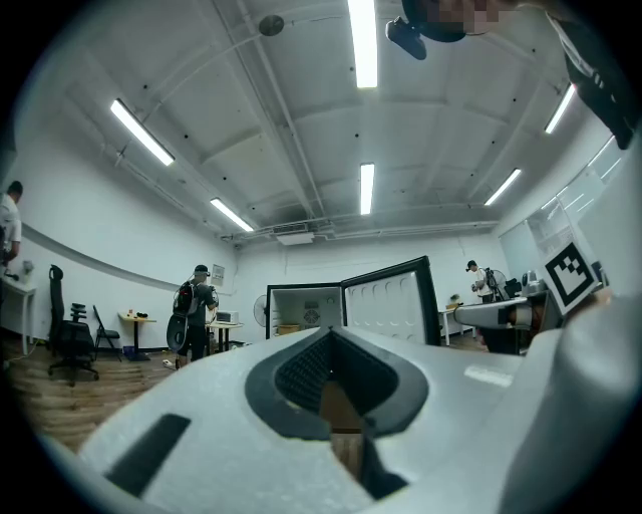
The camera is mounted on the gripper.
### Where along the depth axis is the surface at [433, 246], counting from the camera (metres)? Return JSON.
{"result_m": 3.56}

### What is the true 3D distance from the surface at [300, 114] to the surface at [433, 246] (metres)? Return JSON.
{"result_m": 4.18}

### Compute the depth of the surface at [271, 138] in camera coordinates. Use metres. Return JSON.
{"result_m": 1.79}

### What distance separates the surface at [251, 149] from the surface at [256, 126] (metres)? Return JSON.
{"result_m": 0.41}

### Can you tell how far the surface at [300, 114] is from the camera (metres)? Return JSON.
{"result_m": 1.68}

